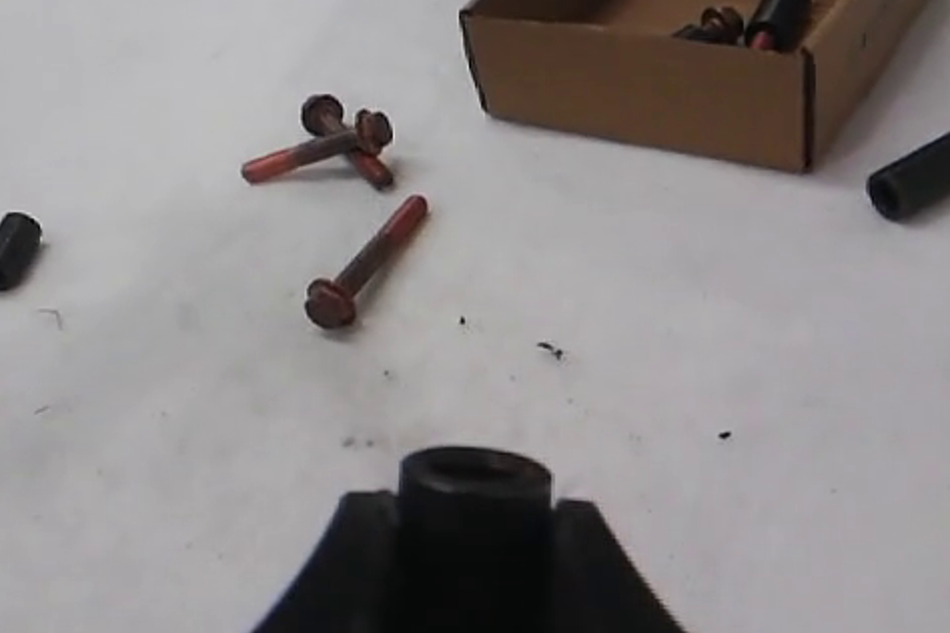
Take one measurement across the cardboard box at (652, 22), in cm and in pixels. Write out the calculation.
True span ≈ 18.4 cm
Edge pixels: (461, 22), (912, 22)
Span in pixels = 912 - 461 = 451 px
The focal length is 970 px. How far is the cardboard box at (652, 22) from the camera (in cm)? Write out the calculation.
Depth = focal length · true span / span in pixels = 970 · 18.4 / 451 = 39.6 cm
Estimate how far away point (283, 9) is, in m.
0.56
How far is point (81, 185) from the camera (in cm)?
48.0
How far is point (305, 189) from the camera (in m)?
0.43
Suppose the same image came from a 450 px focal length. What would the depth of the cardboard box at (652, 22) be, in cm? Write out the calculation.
Depth = focal length · true span / span in pixels = 450 · 18.4 / 451 = 18.4 cm
